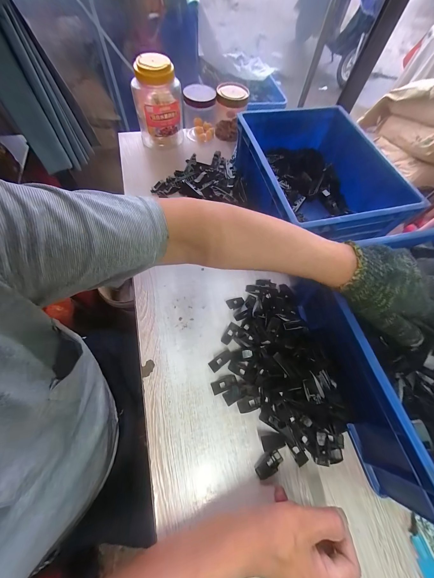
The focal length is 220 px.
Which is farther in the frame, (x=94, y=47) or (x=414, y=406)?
(x=94, y=47)

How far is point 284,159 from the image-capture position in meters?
0.54

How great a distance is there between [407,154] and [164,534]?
7.922 ft

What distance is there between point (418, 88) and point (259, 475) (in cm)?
234.7

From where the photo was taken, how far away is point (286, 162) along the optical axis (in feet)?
1.75

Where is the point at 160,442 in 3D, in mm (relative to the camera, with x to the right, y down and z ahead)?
(-81, 220, 310)

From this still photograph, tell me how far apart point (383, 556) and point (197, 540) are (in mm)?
238

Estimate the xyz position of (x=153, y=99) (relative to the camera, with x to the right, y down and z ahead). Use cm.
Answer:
(-14.2, -42.5, 48.6)

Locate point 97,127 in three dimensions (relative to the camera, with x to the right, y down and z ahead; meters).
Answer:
(-0.497, -0.672, 0.901)

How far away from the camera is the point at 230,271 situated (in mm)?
447

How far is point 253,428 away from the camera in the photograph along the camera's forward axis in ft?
1.07

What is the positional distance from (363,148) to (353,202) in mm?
112

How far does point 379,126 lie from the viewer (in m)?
1.83

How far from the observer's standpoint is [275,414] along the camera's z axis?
335mm

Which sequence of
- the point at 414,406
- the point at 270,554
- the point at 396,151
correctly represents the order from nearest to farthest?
1. the point at 270,554
2. the point at 414,406
3. the point at 396,151

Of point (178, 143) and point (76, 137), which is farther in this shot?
point (76, 137)

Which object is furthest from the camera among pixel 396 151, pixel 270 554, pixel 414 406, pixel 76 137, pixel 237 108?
pixel 396 151

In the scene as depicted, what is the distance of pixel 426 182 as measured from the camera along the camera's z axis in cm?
163.2

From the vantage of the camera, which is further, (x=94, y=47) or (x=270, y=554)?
(x=94, y=47)

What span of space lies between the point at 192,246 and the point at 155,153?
49.9 cm

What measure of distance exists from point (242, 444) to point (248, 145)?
1.813 ft

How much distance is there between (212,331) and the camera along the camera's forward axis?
389mm

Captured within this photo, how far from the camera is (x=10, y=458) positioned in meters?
0.19
